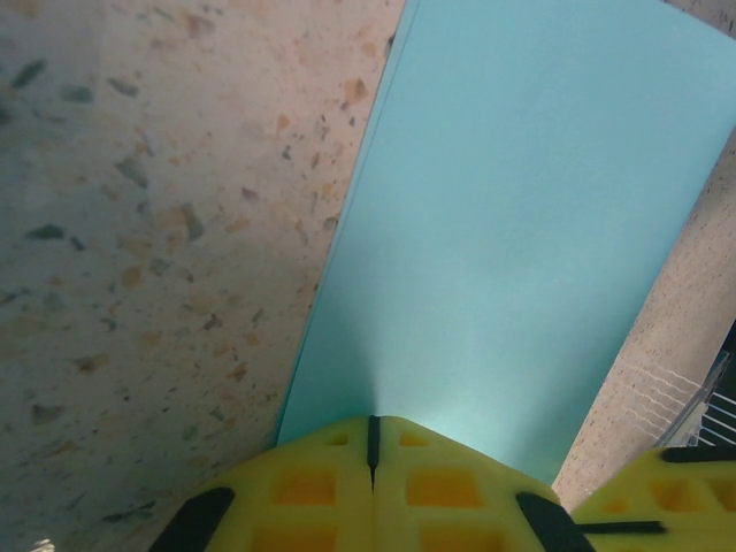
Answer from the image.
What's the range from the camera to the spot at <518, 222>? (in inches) Approx. 3.6 inches.
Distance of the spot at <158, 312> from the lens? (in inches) Approx. 2.2 inches.
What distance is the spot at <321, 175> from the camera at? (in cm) Approx. 6.3 centimeters.
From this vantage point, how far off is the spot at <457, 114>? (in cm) Approx. 7.4 centimeters.
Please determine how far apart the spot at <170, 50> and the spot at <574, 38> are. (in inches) Approx. 2.8 inches.
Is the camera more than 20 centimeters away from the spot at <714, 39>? No.
